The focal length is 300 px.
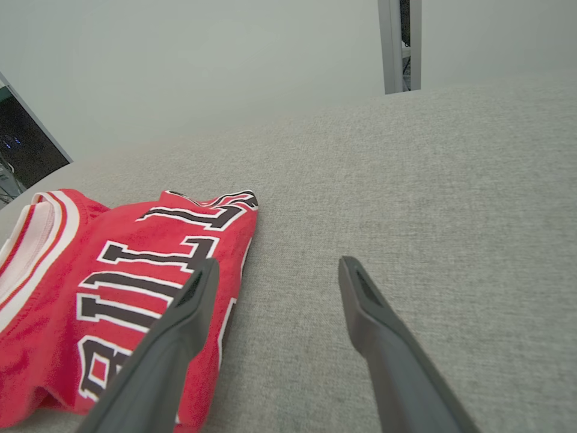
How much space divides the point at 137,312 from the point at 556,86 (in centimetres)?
34.9

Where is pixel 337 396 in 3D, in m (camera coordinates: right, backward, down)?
(0.020, -0.117, 0.074)

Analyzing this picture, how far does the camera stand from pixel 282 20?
0.56 m

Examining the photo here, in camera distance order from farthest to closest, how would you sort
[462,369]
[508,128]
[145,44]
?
[145,44] > [508,128] > [462,369]

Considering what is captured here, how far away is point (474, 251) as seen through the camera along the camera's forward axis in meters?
0.15

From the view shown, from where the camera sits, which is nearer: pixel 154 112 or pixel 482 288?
pixel 482 288

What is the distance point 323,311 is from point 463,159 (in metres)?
0.14

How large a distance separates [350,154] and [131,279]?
18.7 cm

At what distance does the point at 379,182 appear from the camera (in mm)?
210

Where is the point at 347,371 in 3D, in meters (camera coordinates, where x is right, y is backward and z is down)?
(0.025, -0.123, 0.066)

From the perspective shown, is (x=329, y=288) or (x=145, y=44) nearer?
(x=329, y=288)

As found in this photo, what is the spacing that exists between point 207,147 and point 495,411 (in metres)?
0.34

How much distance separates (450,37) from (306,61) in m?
0.25

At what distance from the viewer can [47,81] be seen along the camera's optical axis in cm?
73.6

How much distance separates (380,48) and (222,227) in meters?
0.55

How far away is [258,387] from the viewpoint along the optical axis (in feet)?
0.42

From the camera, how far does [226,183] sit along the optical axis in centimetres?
26.9

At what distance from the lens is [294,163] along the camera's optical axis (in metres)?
0.27

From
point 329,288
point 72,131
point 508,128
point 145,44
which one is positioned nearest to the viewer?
point 329,288

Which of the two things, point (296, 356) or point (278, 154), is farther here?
point (278, 154)

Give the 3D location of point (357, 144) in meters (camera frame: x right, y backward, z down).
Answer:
(0.058, -0.260, -0.061)

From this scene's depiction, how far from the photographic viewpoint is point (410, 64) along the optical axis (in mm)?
573

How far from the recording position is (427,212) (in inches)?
6.89
